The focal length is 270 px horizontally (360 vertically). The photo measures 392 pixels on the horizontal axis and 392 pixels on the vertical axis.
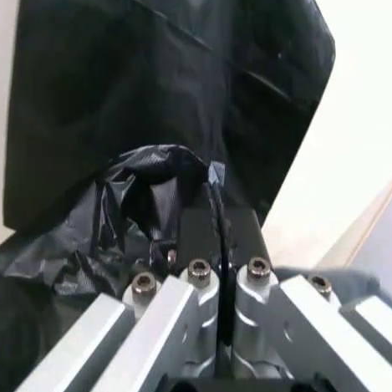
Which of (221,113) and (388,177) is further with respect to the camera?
(388,177)

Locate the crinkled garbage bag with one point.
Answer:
(88, 247)

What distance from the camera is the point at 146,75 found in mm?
272

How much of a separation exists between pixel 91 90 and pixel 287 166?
0.24 m

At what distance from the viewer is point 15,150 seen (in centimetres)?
26.6

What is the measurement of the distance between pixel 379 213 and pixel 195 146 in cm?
55.3

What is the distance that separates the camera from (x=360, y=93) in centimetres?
47.2

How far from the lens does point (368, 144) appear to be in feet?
1.76

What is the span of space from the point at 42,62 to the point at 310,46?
26.8 cm

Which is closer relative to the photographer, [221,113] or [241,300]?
[241,300]

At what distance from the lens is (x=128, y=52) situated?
0.26 m

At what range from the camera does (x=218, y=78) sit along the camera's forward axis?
0.30m

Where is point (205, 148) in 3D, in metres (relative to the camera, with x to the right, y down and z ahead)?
(0.012, -0.043, 0.330)

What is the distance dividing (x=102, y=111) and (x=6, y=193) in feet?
0.42

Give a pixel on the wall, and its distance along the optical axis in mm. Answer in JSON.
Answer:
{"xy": [389, 98], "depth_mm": 500}

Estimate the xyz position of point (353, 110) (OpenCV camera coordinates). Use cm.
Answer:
(27.7, -11.3, 48.3)

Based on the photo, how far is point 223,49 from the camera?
288mm

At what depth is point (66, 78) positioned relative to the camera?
0.819 ft

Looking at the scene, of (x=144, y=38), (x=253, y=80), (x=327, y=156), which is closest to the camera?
(x=144, y=38)
